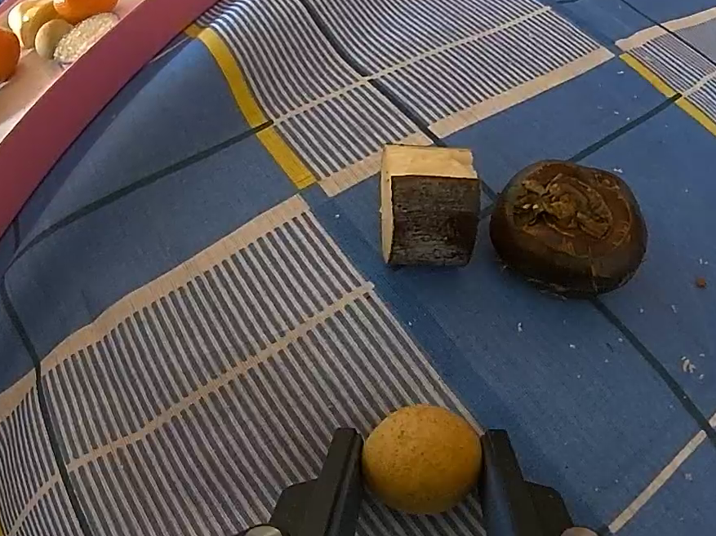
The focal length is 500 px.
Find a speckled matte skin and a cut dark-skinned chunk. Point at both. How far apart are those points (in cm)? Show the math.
Speckled matte skin: at (423, 459), depth ≈ 10.3 cm
Cut dark-skinned chunk: at (431, 219), depth ≈ 12.3 cm
Gap in the image plane ≈ 5.4 cm
Depth gap = 12.3 − 10.3 = 2.0 cm
Distance = √(gap in the image plane² + depth gap²) = √(5.4² + 2.0²) = 5.8 cm
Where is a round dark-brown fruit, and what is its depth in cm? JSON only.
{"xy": [567, 228], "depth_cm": 12.9}
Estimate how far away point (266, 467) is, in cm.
11.8
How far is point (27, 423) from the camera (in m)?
0.116
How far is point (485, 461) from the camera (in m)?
0.107
